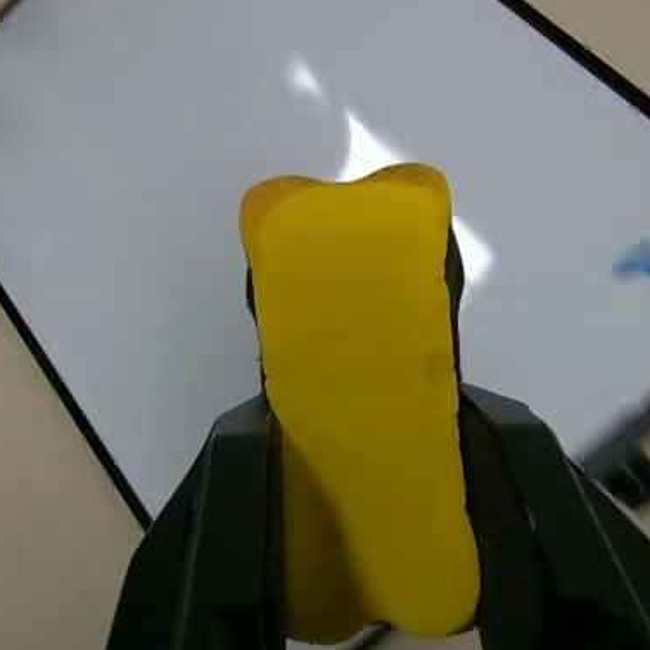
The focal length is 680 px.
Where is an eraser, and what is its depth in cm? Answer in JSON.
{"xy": [360, 408], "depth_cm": 8.6}
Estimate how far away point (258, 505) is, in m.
0.071
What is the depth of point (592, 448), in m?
0.167
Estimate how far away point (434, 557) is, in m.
0.082
